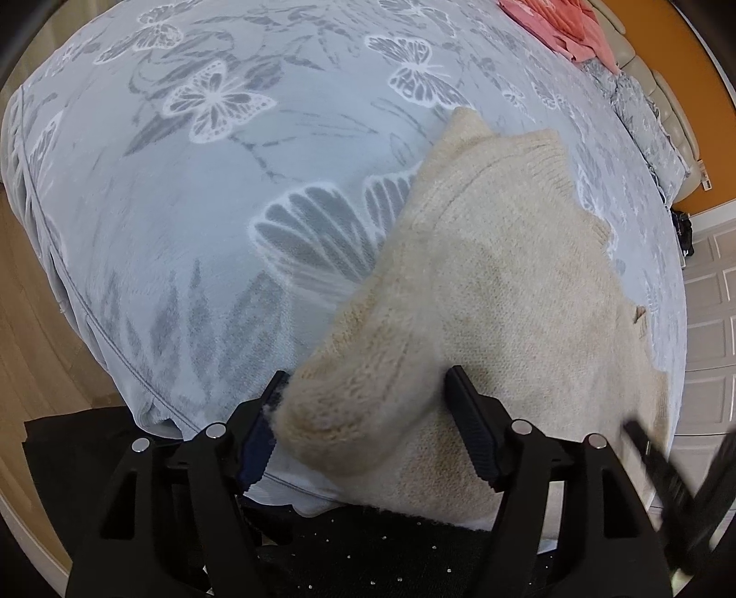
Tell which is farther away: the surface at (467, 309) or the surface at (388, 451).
That's the surface at (467, 309).
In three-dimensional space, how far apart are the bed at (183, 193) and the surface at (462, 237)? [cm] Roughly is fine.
approx 13 cm
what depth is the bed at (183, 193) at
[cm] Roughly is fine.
Around 10 cm.
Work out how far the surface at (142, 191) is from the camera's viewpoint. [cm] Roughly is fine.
I'd say 9 cm.
